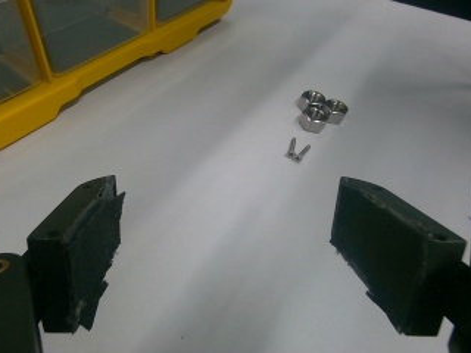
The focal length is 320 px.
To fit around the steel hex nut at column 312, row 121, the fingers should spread 2.0 centimeters.
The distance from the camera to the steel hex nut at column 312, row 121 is 27.2 centimeters.
